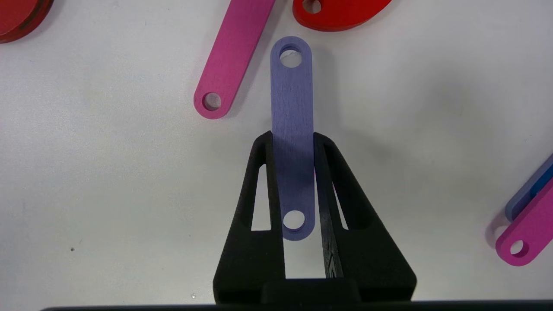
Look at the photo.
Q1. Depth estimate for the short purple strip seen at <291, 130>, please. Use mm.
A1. 117 mm from the camera.

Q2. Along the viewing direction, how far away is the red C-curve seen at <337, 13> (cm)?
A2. Roughly 12.9 cm from the viewpoint.

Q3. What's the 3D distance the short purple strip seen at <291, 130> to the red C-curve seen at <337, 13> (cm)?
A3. Straight line: 6.0 cm.

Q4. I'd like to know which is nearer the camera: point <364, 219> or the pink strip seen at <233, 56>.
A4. Point <364, 219>, by the look of it.

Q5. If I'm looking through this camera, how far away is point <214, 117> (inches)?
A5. Maybe 5.3 in.

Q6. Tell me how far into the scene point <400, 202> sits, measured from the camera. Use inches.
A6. 5.8 in.

